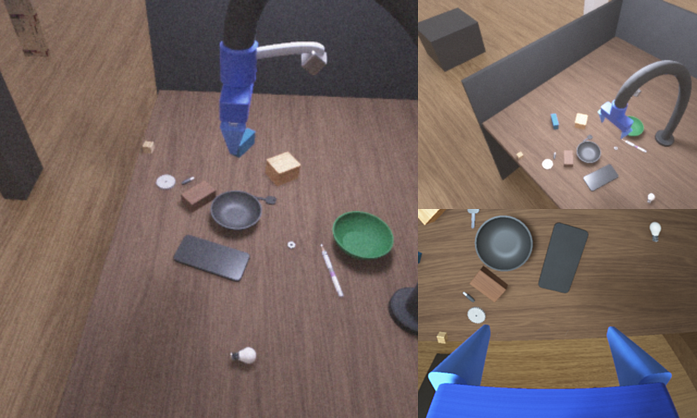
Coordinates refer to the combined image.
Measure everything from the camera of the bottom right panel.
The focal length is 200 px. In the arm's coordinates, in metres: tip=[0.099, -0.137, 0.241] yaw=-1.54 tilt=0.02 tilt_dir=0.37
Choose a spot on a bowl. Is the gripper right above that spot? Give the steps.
Bowl: at (503, 243)
Where the gripper would land: (543, 241)
Gap right in the picture ≈ -0.080 m
Gap up in the picture ≈ -0.005 m
Picture right, in the arm's axes = (cos(yaw), sin(yaw)) = (cos(-1.54), sin(-1.54)) = (0.031, -1.000)
Picture up, in the arm's axes = (-sin(yaw), cos(yaw)) = (1.000, 0.031)
Move = gap right · picture right + gap up · picture up = -0.080 · (0.031, -1.000) + (-0.005) · (1.000, 0.031) = (-0.007, 0.080) m
Target = tip + move = (0.099, -0.137) + (-0.007, 0.080) = (0.092, -0.057) m
Distance to move = √((-0.007)² + 0.080²) = 0.080 m
Lined up (within 0.02 m)? 0.080 ≥ 0.02, so no
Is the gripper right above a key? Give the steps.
Key: at (473, 211)
Where the gripper would land: (543, 241)
Gap right in the picture ≈ -0.140 m
Gap up in the picture ≈ 0.067 m
Picture right, in the arm's axes = (cos(yaw), sin(yaw)) = (cos(-1.54), sin(-1.54)) = (0.031, -1.000)
Picture up, in the arm's axes = (-sin(yaw), cos(yaw)) = (1.000, 0.031)
Move = gap right · picture right + gap up · picture up = -0.140 · (0.031, -1.000) + 0.067 · (1.000, 0.031) = (0.063, 0.142) m
Target = tip + move = (0.099, -0.137) + (0.063, 0.142) = (0.162, 0.005) m
Distance to move = √(0.063² + 0.142²) = 0.155 m
Lined up (within 0.02 m)? 0.155 ≥ 0.02, so no
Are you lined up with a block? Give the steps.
Block: at (488, 283)
Where the gripper would land: (543, 241)
Gap right in the picture ≈ -0.113 m
Gap up in the picture ≈ -0.085 m
Picture right, in the arm's axes = (cos(yaw), sin(yaw)) = (cos(-1.54), sin(-1.54)) = (0.031, -1.000)
Picture up, in the arm's axes = (-sin(yaw), cos(yaw)) = (1.000, 0.031)
Move = gap right · picture right + gap up · picture up = -0.113 · (0.031, -1.000) + (-0.085) · (1.000, 0.031) = (-0.089, 0.110) m
Target = tip + move = (0.099, -0.137) + (-0.089, 0.110) = (0.010, -0.027) m
Distance to move = √((-0.089)² + 0.110²) = 0.141 m
Lined up (within 0.02 m)? 0.141 ≥ 0.02, so no
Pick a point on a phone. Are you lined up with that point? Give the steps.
Phone: at (562, 257)
Where the gripper would land: (543, 241)
Gap right in the picture ≈ 0.041 m
Gap up in the picture ≈ -0.032 m
Picture right, in the arm's axes = (cos(yaw), sin(yaw)) = (cos(-1.54), sin(-1.54)) = (0.031, -1.000)
Picture up, in the arm's axes = (-sin(yaw), cos(yaw)) = (1.000, 0.031)
Move = gap right · picture right + gap up · picture up = 0.041 · (0.031, -1.000) + (-0.032) · (1.000, 0.031) = (-0.031, -0.042) m
Target = tip + move = (0.099, -0.137) + (-0.031, -0.042) = (0.068, -0.179) m
Distance to move = √((-0.031)² + (-0.042)²) = 0.052 m
Lined up (within 0.02 m)? 0.052 ≥ 0.02, so no
